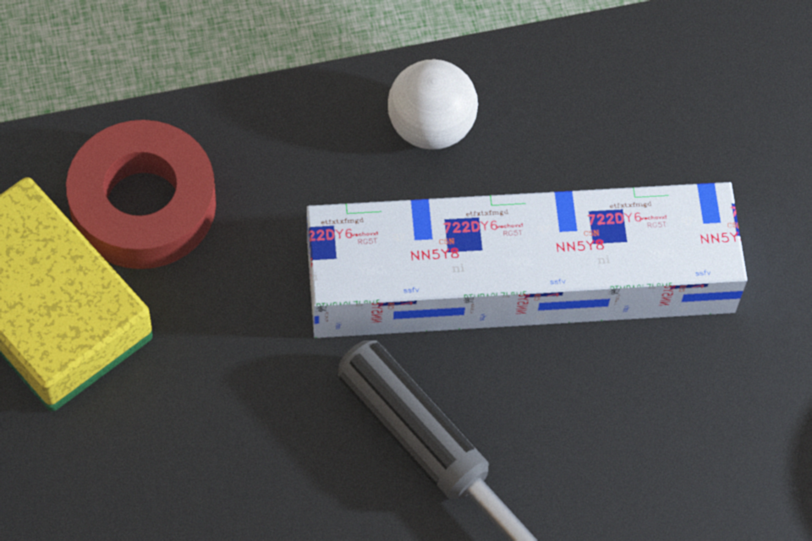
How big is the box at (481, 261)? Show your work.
Actual size ≈ 18.5 cm
Edges: (310, 272), (740, 246)
Size in the image = √((740 - 310)² + (272 - 246)²) = 431 px
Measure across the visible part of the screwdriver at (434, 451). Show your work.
Actual size ≈ 2.4 cm
Edges: (418, 467), (460, 429)
Size in the image = √((460 - 418)² + (467 - 429)²) = 57 px
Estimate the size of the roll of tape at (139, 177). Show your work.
Actual size ≈ 6.7 cm
Edges: (135, 121), (147, 268)
Size in the image = √((147 - 135)² + (268 - 121)²) = 147 px
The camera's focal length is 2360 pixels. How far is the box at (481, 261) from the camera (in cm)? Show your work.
Depth = focal length · actual size / size in the image = 2360 · 18.5 / 431 = 101.3 cm
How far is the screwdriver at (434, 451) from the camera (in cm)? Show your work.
Depth = focal length · actual size / size in the image = 2360 · 2.4 / 57 = 99.4 cm
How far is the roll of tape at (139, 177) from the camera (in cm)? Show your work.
Depth = focal length · actual size / size in the image = 2360 · 6.7 / 147 = 107.6 cm
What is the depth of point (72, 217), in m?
1.032
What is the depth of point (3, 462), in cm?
98.8
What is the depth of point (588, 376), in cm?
101.5
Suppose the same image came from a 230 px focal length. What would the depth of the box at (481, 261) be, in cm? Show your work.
Depth = focal length · actual size / size in the image = 230 · 18.5 / 431 = 9.9 cm
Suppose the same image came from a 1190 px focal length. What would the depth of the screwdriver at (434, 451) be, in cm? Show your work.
Depth = focal length · actual size / size in the image = 1190 · 2.4 / 57 = 50.1 cm
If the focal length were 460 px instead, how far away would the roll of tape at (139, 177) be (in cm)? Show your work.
Depth = focal length · actual size / size in the image = 460 · 6.7 / 147 = 21.0 cm
